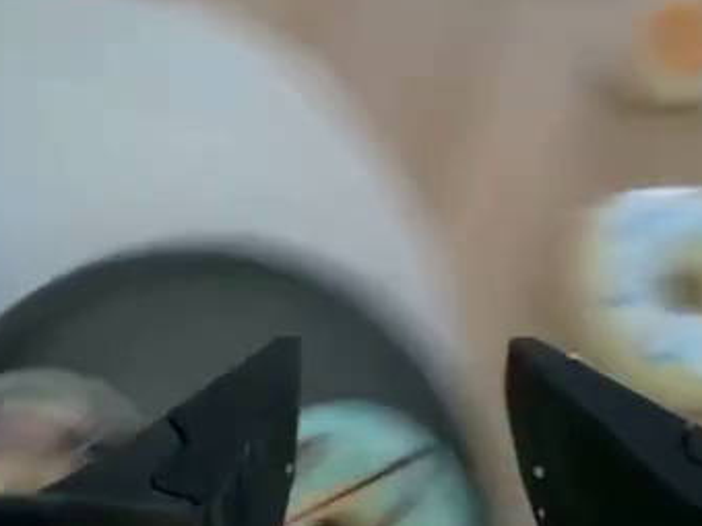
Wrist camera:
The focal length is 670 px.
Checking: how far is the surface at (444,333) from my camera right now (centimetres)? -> about 24.3cm
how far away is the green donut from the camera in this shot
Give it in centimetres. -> about 18.3cm
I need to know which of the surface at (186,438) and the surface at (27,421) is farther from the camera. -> the surface at (27,421)
